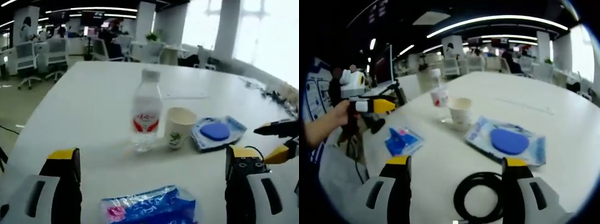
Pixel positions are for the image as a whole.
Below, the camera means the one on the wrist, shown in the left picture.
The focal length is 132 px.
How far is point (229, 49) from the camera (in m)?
2.46
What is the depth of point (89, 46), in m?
3.35
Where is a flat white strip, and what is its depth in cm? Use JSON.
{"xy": [185, 94], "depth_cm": 58.7}
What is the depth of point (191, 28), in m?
3.67
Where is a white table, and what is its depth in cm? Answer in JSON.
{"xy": [87, 86], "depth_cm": 52.3}
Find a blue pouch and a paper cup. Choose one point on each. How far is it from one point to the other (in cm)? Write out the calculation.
Blue pouch: at (216, 131), depth ≈ 34.4 cm
Paper cup: at (179, 128), depth ≈ 25.3 cm
Gap in the image plane ≈ 14.7 cm
Depth gap = 34.4 − 25.3 = 9.1 cm
Distance = √(gap in the image plane² + depth gap²) = √(14.7² + 9.1²) = 17.3 cm
